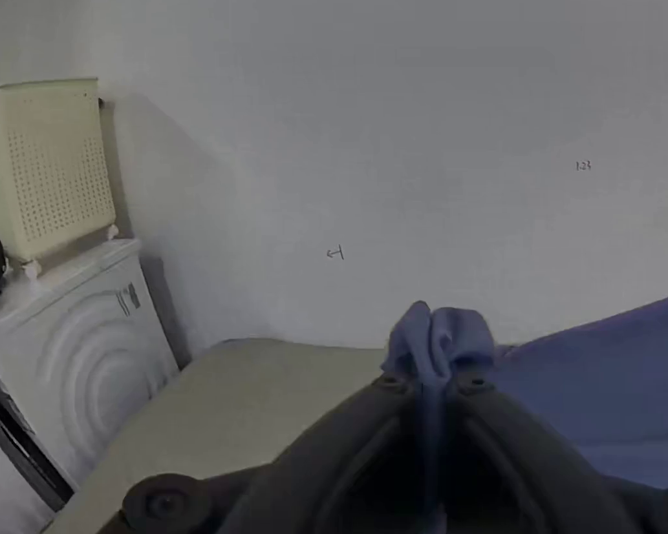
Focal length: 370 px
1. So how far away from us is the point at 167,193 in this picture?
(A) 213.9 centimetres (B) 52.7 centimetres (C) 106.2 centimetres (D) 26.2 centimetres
(C) 106.2 centimetres
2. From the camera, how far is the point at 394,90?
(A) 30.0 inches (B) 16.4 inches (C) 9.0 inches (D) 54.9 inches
(A) 30.0 inches
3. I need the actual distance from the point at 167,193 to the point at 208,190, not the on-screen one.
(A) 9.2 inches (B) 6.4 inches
(B) 6.4 inches
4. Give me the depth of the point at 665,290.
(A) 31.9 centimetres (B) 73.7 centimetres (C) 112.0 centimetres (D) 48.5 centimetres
(B) 73.7 centimetres
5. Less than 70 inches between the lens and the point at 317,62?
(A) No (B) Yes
(B) Yes
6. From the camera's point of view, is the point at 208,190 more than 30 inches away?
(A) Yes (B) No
(A) Yes
